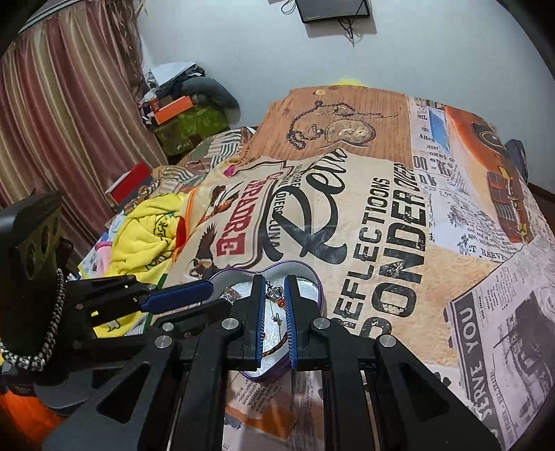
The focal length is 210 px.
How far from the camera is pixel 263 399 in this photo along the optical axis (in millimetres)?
128

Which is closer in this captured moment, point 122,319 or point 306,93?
point 122,319

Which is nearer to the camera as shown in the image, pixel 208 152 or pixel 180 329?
pixel 180 329

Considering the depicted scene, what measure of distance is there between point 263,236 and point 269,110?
50.1 centimetres

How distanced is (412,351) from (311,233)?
154mm

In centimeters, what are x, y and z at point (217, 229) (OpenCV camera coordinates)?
(-7.1, 0.0, 28.3)

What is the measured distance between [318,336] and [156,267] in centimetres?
42.7

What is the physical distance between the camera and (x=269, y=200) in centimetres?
27.1

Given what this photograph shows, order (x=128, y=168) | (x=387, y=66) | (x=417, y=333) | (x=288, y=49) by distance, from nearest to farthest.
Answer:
(x=417, y=333), (x=387, y=66), (x=288, y=49), (x=128, y=168)

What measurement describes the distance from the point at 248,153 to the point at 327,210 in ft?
1.152

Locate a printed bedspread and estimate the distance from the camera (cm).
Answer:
(382, 215), 20.2 cm

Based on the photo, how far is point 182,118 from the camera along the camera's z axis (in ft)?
4.165

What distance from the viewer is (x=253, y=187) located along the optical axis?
1.053 feet

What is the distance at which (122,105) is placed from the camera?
124.6cm

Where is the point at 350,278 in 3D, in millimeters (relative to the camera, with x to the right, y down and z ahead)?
(74, 45, 183)

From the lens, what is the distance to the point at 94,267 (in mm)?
541

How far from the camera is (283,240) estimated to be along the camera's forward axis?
0.228 m

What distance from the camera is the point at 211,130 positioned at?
1504 millimetres
